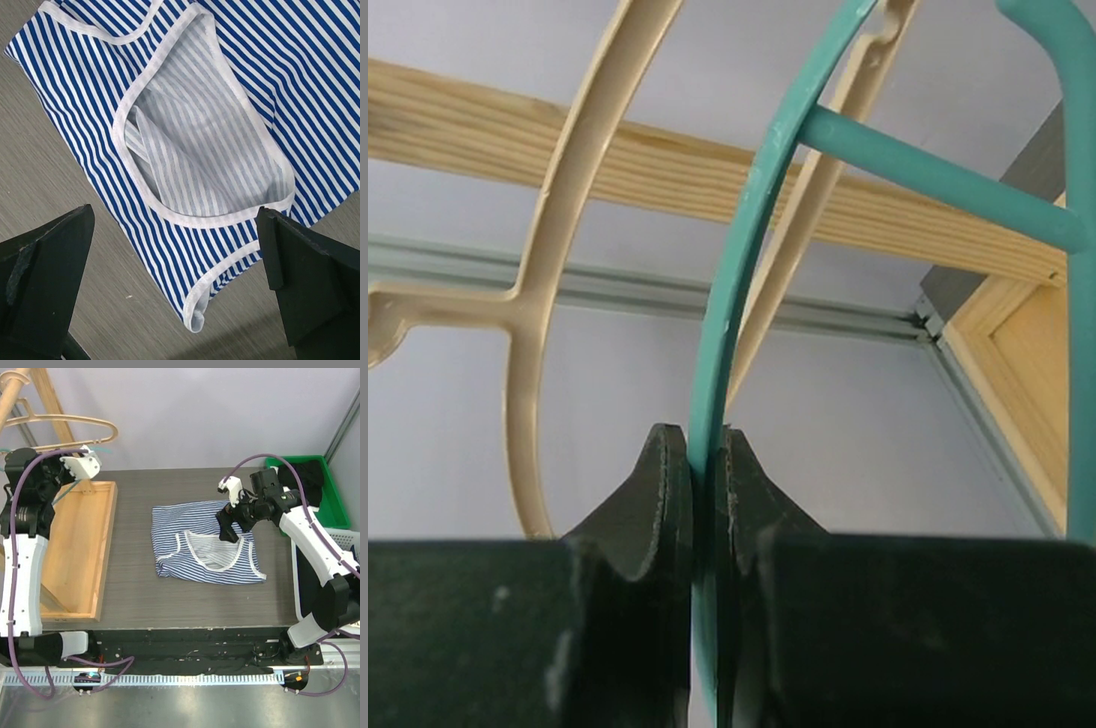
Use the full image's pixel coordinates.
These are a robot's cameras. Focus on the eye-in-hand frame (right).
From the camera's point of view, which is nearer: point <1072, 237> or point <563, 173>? point <1072, 237>
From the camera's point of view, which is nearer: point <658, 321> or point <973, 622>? point <973, 622>
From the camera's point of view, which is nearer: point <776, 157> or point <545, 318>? point <776, 157>
